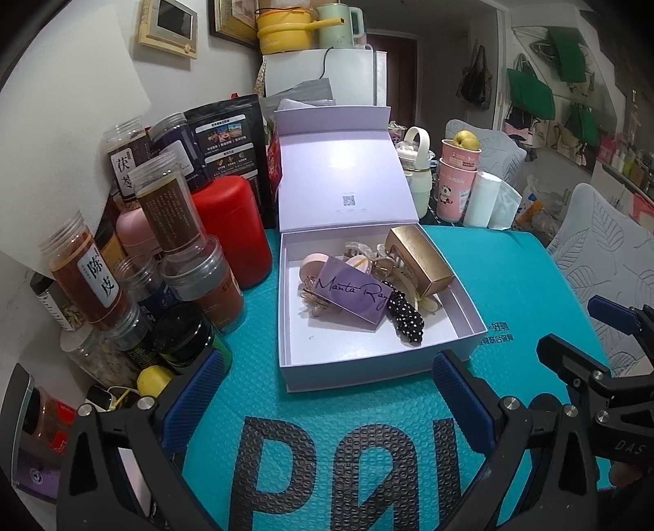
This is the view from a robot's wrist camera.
Depth comparison of the spot at [218, 245] and the bubbly teal plastic mat at [368, 413]: the farther is the spot at [218, 245].
A straight line from the bubbly teal plastic mat at [368, 413] to the spot at [297, 430] would be 8 cm long.
The camera sees the shiny gold carton at [421, 261] at a depth of 30 cm.
Looking through the camera, the matt pale cardboard box at [380, 370] is about 24 cm away.
Of the spot at [297, 430] and the spot at [339, 334], the lower depth value goes to the spot at [297, 430].
The camera is separated from the spot at [409, 213] by 39 cm.
The spot at [225, 356] appears at a camera distance of 27 cm.
